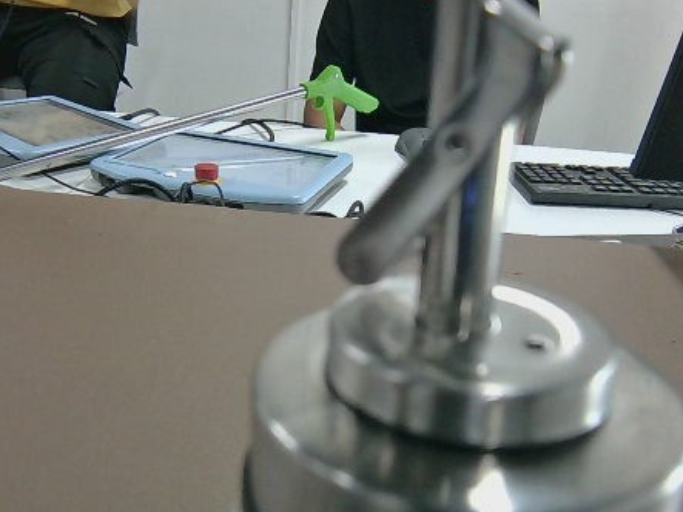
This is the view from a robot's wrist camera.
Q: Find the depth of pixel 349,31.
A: Roughly 150.6 cm from the viewpoint.
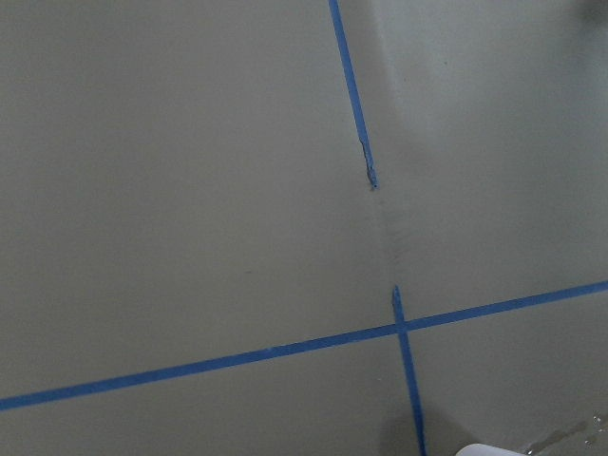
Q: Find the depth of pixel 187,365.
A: Roughly 39.2 cm from the viewpoint.
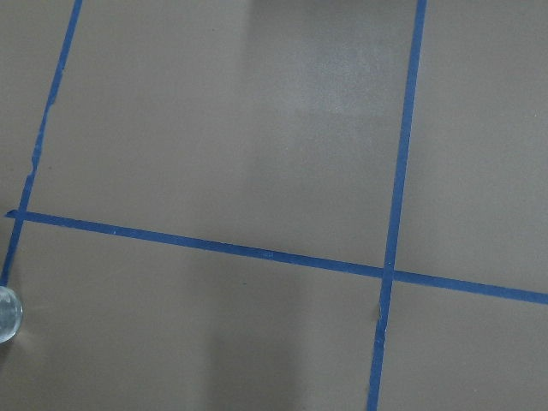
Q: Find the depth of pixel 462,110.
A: Roughly 41.2 cm from the viewpoint.
